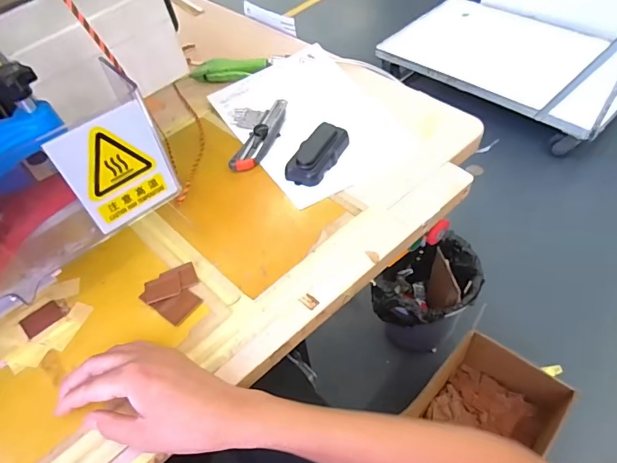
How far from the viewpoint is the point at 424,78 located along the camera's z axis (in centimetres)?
207.0

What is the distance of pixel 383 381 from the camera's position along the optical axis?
48.20 inches

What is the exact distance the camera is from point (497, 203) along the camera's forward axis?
76.37 inches

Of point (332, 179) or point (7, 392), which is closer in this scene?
point (7, 392)

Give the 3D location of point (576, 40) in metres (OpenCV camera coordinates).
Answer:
(1.202, -0.843, 1.986)

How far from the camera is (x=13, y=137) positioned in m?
0.346

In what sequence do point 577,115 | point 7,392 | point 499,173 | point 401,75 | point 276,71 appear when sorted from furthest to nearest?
point 401,75 > point 499,173 > point 577,115 > point 276,71 > point 7,392

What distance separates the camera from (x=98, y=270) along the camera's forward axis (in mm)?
486

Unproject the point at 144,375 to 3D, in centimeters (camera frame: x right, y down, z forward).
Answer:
(-13.1, 11.6, 32.7)

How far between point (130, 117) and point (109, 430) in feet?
0.848

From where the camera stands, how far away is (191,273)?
47.3 centimetres

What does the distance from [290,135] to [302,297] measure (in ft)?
0.918

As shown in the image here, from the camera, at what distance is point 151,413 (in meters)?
0.323

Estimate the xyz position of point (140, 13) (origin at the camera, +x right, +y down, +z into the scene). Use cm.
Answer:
(-16.6, -21.3, 44.5)

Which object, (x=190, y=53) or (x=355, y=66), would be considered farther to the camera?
(x=190, y=53)

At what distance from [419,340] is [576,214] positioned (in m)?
1.147

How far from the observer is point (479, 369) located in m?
1.121

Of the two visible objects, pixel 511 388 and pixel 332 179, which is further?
pixel 511 388

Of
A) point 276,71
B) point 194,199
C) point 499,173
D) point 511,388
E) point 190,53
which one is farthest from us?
point 499,173

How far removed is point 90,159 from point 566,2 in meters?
2.332

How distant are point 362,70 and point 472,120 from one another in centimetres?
21.8

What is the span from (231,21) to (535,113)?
1228mm

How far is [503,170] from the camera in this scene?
1.875 metres
